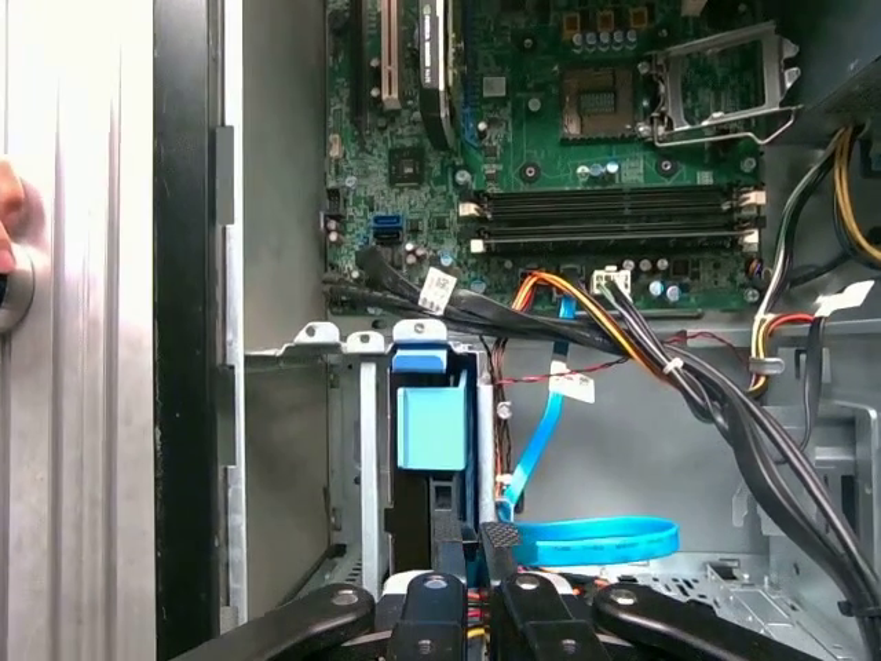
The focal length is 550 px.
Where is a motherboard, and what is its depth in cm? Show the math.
Location: (512, 138)
Edge pixels: (328, 150), (760, 159)
Apparent size = √((760 − 328)² + (159 − 150)²) = 432 px
Real size ≈ 24.4 cm
Distance from the camera = focal length × real size / apparent size = 550 × 24.4 / 432 = 31.1 cm
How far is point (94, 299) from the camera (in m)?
0.366
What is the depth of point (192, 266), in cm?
17.0
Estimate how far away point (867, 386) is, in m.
0.212
